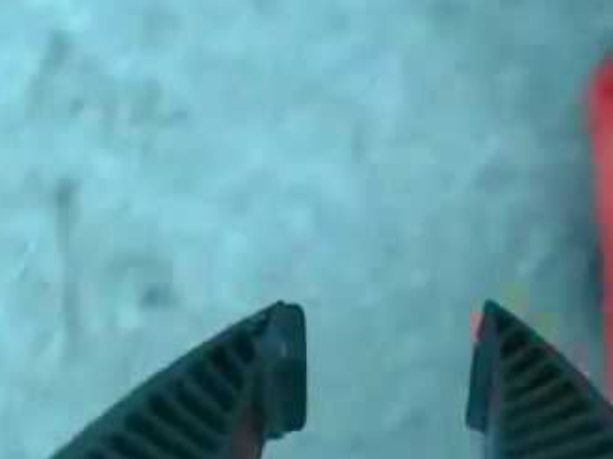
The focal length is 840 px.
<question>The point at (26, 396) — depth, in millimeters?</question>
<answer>~255 millimeters</answer>
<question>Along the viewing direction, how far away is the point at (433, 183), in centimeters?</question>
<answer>~23.3 centimeters</answer>
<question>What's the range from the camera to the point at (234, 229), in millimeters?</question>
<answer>~238 millimeters</answer>
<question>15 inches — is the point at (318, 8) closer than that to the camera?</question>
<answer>yes</answer>
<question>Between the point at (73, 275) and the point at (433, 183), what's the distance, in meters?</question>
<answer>~0.105 meters</answer>
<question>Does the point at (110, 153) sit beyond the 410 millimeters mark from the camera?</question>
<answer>no</answer>
